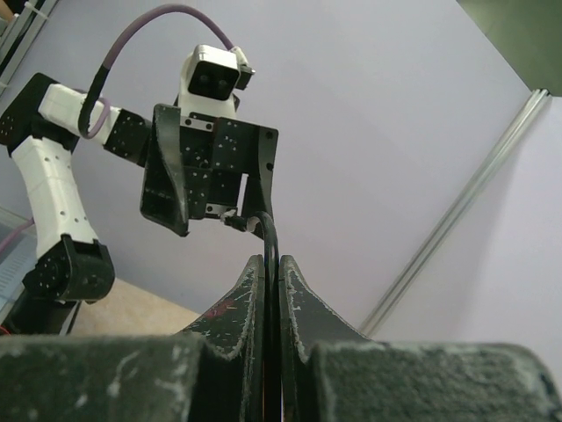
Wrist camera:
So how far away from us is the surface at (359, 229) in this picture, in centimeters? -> approximately 97.6 cm
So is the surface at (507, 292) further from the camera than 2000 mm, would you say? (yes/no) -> no
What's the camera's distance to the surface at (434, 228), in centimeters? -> approximately 104.2 cm
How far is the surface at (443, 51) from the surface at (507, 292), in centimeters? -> approximately 56.8 cm
